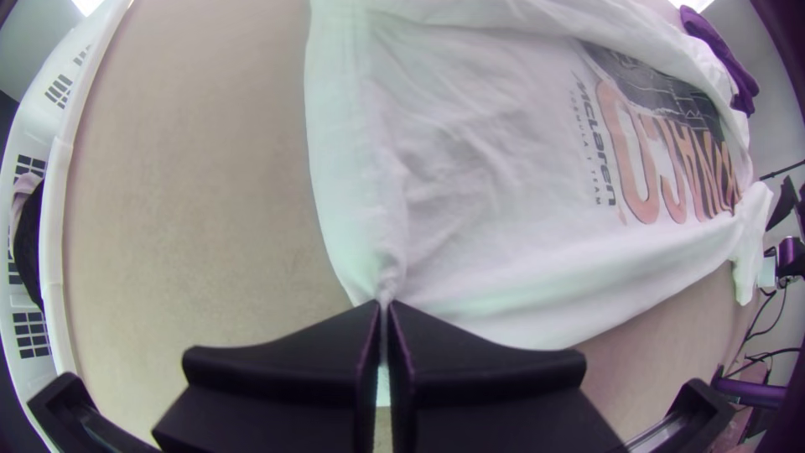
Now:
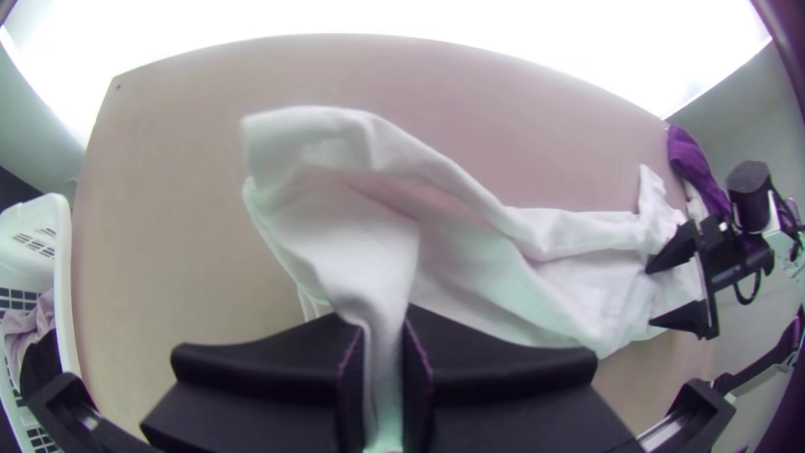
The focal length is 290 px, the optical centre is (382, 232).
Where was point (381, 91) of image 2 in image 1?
out of view
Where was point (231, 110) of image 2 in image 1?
out of view
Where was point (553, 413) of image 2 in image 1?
on the gripper
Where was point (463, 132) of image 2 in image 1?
out of view
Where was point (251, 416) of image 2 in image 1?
on the gripper
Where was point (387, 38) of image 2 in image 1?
out of view
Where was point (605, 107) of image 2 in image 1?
out of view
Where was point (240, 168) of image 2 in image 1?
out of view
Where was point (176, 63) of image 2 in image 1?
out of view
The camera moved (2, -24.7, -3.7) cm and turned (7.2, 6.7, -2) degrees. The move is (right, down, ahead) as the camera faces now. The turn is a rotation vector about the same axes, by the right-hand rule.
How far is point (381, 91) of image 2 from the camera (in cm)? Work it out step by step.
Match in image 1: out of view, so can't triangulate
Depth: about 25.0 cm
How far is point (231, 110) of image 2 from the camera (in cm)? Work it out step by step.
Match in image 1: out of view, so can't triangulate
Depth: about 21.7 cm
